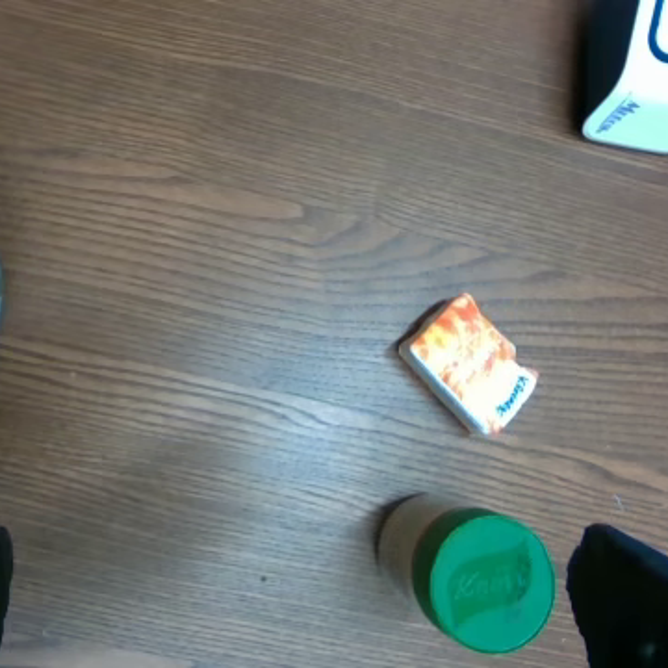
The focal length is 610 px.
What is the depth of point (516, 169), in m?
0.421
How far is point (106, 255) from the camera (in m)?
0.373
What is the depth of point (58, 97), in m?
0.383
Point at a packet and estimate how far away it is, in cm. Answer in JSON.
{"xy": [459, 353], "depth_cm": 36.4}
